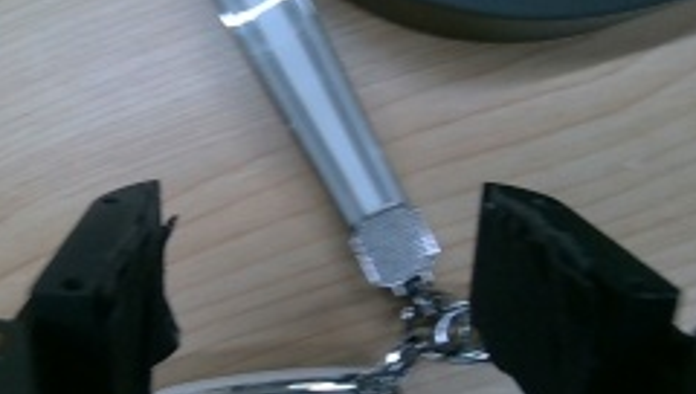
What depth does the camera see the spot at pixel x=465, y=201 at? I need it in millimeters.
159
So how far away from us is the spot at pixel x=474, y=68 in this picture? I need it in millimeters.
157
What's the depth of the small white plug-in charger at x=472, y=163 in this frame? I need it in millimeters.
small white plug-in charger not found
